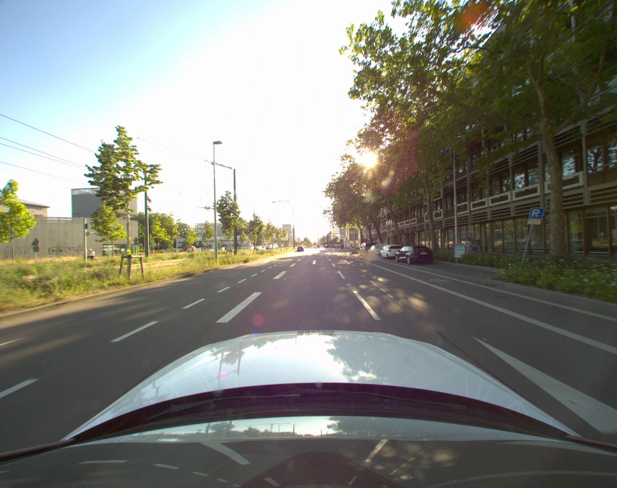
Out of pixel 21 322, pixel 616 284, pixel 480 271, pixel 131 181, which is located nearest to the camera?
pixel 21 322

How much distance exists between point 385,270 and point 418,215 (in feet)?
94.5

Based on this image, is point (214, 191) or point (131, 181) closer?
point (131, 181)

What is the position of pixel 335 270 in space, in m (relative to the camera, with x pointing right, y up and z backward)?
(1.36, -1.61, -13.51)

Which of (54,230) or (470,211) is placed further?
(54,230)

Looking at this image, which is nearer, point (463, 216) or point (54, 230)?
point (463, 216)

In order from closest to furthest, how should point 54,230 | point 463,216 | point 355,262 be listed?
1. point 355,262
2. point 463,216
3. point 54,230

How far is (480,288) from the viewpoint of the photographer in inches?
310

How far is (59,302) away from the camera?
5701 millimetres

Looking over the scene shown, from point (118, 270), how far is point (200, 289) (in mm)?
4835

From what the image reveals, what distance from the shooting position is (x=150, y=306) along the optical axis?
574cm

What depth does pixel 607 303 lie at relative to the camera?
5572 mm

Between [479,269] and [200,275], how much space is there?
48.8 feet

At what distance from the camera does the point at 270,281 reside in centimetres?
971

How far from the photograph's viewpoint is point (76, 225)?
37.1m

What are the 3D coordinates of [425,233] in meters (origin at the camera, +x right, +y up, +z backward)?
(17.48, 1.42, -35.98)

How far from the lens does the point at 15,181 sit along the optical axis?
25.1 m

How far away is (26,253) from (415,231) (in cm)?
5675

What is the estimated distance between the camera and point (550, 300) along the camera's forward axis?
6261 millimetres

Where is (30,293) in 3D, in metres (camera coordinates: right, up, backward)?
(-6.92, -1.24, -5.65)

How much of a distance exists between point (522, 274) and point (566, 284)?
5.50 ft

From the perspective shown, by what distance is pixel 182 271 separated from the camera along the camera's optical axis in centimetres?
1244

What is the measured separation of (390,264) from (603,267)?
10.8 metres
